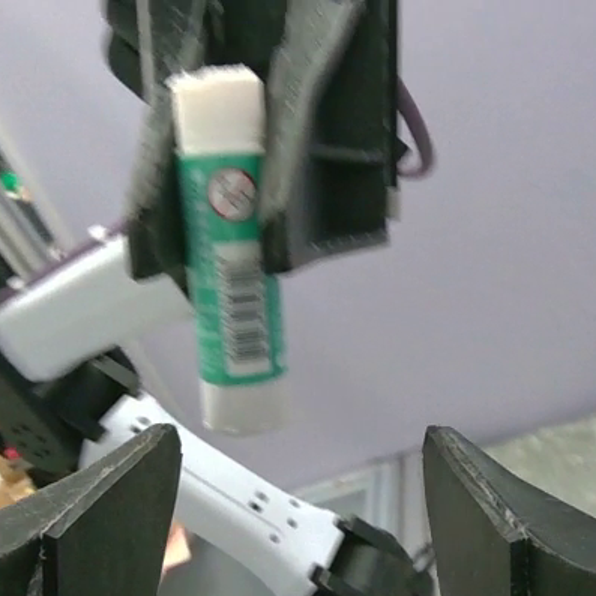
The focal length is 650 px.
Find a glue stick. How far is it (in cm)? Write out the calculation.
Location: (216, 93)
Endpoints: (214, 67), (250, 435)
Span in pixels = √((250 − 214)² + (435 − 67)²) = 370 px
Real span ≈ 7.5 cm
Distance from the camera = focal length × real span / span in pixels = 650 × 7.5 / 370 = 13.2 cm
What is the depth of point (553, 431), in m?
0.725
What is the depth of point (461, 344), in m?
0.719
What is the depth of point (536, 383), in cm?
73.3
